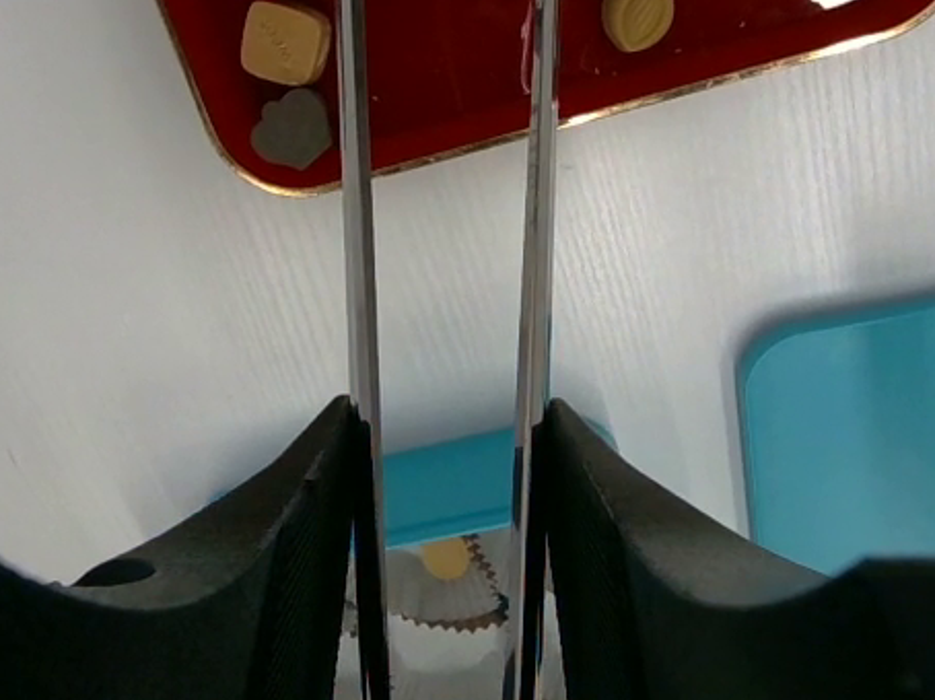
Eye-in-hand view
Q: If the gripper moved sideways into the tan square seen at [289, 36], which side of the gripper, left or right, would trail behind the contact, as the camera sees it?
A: right
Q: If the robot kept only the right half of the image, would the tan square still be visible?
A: no
